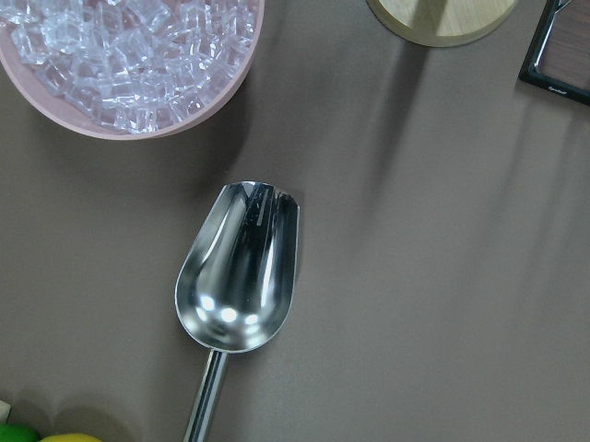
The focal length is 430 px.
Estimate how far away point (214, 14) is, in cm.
34.8
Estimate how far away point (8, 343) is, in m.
0.41
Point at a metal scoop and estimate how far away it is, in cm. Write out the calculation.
Position in the image: (241, 268)
Edges: (175, 288), (275, 336)
Apparent size = √((275 - 175)² + (336 - 288)²) = 111 px
Physical size ≈ 9.4 cm
Depth = focal length × physical size / apparent size = 430 × 9.4 / 111 = 36.4 cm
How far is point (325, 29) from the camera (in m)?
0.39
